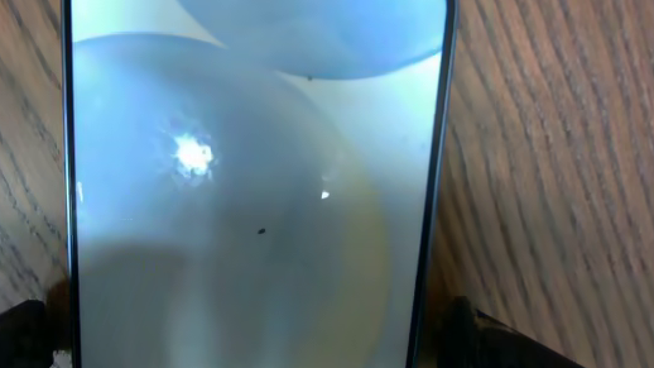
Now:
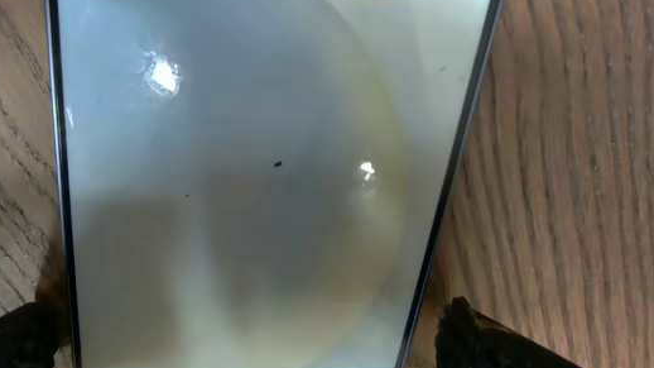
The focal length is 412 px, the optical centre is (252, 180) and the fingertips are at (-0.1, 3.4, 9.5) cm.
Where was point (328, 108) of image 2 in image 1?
[306, 177]
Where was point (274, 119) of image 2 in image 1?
[257, 187]
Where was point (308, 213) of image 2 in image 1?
[294, 273]
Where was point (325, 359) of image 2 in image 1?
out of view
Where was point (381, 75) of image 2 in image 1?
[351, 146]
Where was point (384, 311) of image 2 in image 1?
out of view
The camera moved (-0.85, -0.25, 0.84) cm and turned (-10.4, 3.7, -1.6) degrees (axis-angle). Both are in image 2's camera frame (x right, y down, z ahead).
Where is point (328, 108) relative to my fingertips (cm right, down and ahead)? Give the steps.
In image 1: (306, 177)
Lens distortion: small
Without the rotation = (306, 177) rotated by (10.4, -3.7, 1.6) degrees = (281, 103)
Disparity in x = 281 - 328 = -47 px
Pixels from centre = 281 - 252 = 29 px
Depth = (focal length * move right - pixels from centre * move ahead) / disparity = (412 * (-0.85) - 29 * 0.84) / (-47) = (-350.2 - 24.36) / (-47) = -374.56 / (-47) = 8.0 cm
Right of the camera = (x - centre x) * depth / focal length = (328 - 252) * 8.0 / 412 = 1.5 cm
Down from the camera = (y - centre y) * depth / focal length = (108 - 180) * 8.0 / 412 = -1.4 cm
From the fingertips = (right, down, depth) - fingertips = (1.5, -1.4, 8.0) - (-0.1, 3.4, 9.5) = (1.6, -4.8, -1.5) cm
Between the fingers? no
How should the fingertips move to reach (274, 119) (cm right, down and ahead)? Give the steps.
In image 1: (257, 187)
Lens distortion: small
Without the rotation = (257, 187) rotated by (10.4, -3.7, 1.6) degrees = (231, 111)
Disparity in x = 231 - 274 = -43 px
Pixels from centre = 231 - 252 = -21 px
Depth = (focal length * move right - pixels from centre * move ahead) / disparity = (412 * (-0.85) - (-21) * 0.84) / (-43) = (-350.2 - (-17.64)) / (-43) = -332.56 / (-43) = 7.7 cm
Right of the camera = (x - centre x) * depth / focal length = (274 - 252) * 7.7 / 412 = 0.4 cm
Down from the camera = (y - centre y) * depth / focal length = (119 - 180) * 7.7 / 412 = -1.1 cm
From the fingertips = (right, down, depth) - fingertips = (0.4, -1.1, 7.7) - (-0.1, 3.4, 9.5) = (0.5, -4.5, -1.8) cm
Between the fingers? no
